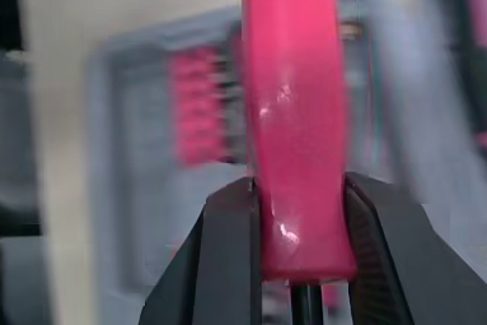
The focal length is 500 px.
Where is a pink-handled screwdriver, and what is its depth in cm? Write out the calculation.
Location: (288, 66)
Edge pixels: (255, 173), (343, 166)
Apparent size = √((343 - 255)² + (173 - 166)²) = 88 px
True size ≈ 1.6 cm
Depth = focal length × true size / apparent size = 500 × 1.6 / 88 = 9.1 cm
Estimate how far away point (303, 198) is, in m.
0.09
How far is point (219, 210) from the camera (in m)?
0.08
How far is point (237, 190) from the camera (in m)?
0.09
